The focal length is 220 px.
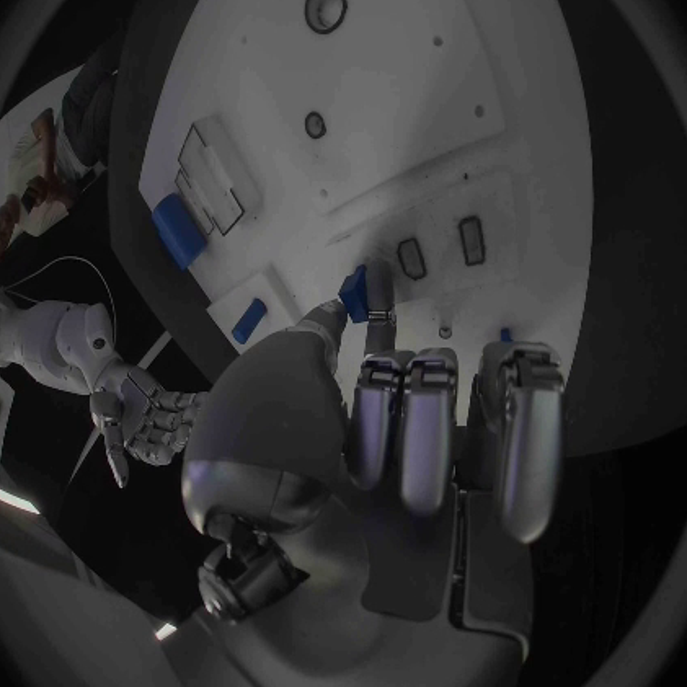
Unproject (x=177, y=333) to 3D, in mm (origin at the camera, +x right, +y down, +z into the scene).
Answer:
(-419, -15, 467)

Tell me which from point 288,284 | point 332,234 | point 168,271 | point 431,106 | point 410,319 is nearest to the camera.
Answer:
point 431,106

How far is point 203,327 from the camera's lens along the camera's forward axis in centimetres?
36.0

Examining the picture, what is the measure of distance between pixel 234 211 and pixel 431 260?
0.450 ft

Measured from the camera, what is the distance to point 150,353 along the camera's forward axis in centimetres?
90.7

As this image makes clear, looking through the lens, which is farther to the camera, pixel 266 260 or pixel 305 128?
pixel 266 260

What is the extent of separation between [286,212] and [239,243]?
0.219ft

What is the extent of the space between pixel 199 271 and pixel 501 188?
0.990ft

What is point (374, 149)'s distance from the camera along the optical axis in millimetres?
96

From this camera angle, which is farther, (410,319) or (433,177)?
(410,319)

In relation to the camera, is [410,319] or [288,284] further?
[288,284]

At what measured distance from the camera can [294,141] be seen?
106mm

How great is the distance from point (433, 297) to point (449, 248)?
0.127 ft

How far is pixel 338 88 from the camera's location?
0.266ft

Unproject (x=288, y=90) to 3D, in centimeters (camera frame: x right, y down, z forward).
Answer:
(-3.0, -11.0, 8.7)

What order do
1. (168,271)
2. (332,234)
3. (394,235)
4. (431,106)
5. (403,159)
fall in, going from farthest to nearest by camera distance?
(168,271)
(332,234)
(394,235)
(403,159)
(431,106)

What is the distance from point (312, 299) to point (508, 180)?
0.163 metres

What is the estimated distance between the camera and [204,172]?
4.96 inches

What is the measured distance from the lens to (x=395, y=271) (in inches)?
5.40

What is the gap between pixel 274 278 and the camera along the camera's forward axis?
188mm

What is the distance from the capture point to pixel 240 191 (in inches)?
5.17

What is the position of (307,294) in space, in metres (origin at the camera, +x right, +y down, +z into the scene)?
(-0.032, -0.035, 0.193)

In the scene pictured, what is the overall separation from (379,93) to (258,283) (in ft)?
0.508
